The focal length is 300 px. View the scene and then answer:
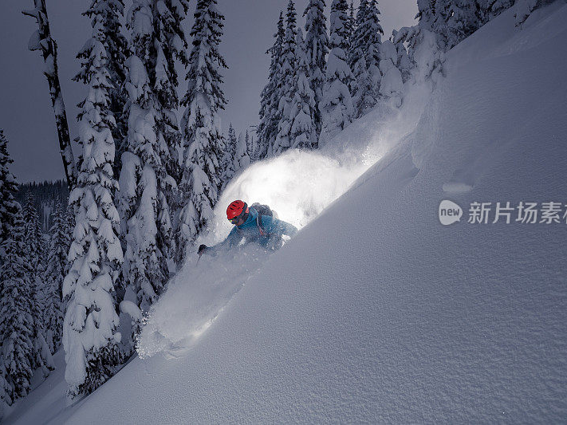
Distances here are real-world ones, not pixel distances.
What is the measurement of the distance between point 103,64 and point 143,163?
10.8 feet

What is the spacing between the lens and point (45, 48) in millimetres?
7961

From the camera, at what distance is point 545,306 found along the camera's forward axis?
144 centimetres

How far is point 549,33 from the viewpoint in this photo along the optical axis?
4.49 m

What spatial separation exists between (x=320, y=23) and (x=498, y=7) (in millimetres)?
11090

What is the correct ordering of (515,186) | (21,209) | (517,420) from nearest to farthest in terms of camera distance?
(517,420)
(515,186)
(21,209)

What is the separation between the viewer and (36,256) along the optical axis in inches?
1443

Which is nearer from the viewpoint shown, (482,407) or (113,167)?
(482,407)

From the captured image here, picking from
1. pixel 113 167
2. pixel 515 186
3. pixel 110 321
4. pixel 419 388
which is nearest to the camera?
pixel 419 388

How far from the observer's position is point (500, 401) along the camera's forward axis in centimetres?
118

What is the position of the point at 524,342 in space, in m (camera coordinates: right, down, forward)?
(1.12, 0.60, 1.34)

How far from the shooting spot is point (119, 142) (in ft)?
39.5

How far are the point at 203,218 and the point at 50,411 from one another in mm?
8222

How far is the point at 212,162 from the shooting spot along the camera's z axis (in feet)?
44.6

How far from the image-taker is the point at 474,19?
58.7 ft

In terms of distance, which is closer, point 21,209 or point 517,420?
point 517,420

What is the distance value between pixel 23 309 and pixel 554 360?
2469cm

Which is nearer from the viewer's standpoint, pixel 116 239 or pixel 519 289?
pixel 519 289

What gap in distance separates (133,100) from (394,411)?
12042mm

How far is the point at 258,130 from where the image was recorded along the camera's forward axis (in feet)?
89.6

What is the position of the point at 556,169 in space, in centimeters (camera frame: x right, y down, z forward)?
(217, -34, 229)

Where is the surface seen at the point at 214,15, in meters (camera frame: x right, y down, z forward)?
(-3.17, -9.04, 13.91)

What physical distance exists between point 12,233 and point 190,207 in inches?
459
